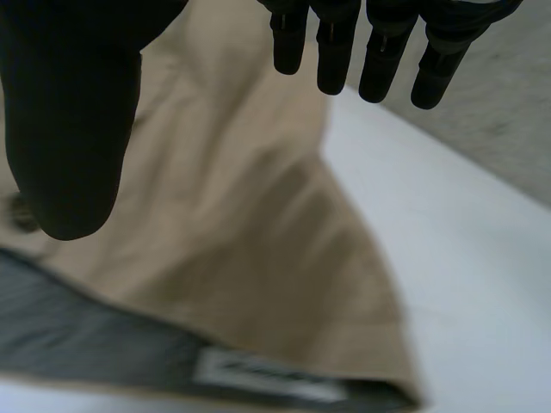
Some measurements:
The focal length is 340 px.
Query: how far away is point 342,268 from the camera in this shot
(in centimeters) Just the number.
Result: 26.5
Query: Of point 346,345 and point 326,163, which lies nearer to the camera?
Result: point 346,345
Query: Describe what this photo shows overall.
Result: A blurry, close view looks down on a piece of tan fabric with a dark grey part, lying on a white surface. Black robotic fingers reach in from the top of the picture, and a plain grey area is visible in the upper right corner.
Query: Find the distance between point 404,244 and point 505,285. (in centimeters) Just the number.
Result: 11.4
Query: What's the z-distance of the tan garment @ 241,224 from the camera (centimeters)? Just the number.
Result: 26.3
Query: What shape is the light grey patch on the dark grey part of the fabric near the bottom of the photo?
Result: Roughly a long, thin rectangle
